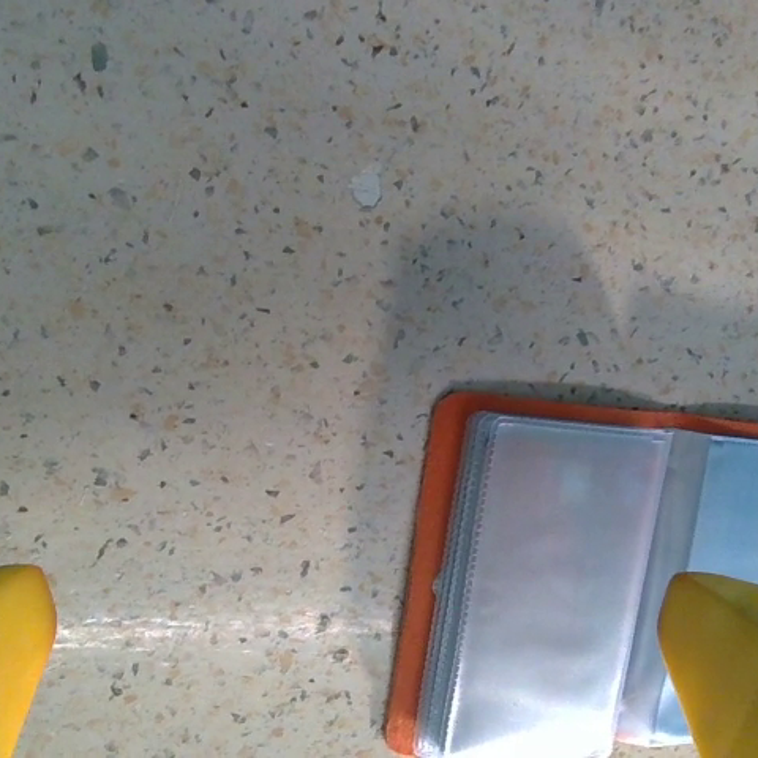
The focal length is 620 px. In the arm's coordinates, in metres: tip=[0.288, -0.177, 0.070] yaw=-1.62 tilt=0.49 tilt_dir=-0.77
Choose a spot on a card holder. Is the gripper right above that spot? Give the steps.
Card holder: pixel (567, 585)
Where the gripper would land: (274, 493)
Gap right in the picture ≈ 0.077 m
Gap up in the picture ≈ -0.029 m
Picture right, in the arm's axes = (cos(yaw), sin(yaw)) = (cos(-1.62), sin(-1.62)) = (-0.049, -0.999)
Picture up, in the arm's axes = (-sin(yaw), cos(yaw)) = (0.999, -0.049)
Move = gap right * picture right + gap up * picture up = 0.077 * (-0.049, -0.999) + (-0.029) * (0.999, -0.049) = (-0.033, -0.076) m
Goal = tip + move = (0.288, -0.177) + (-0.033, -0.076) = (0.255, -0.253) m
Length of the move = sqrt((-0.033)^2 + (-0.076)^2) = 0.083 m
Lined up (within 0.02 m)? 0.083 >= 0.02, so no
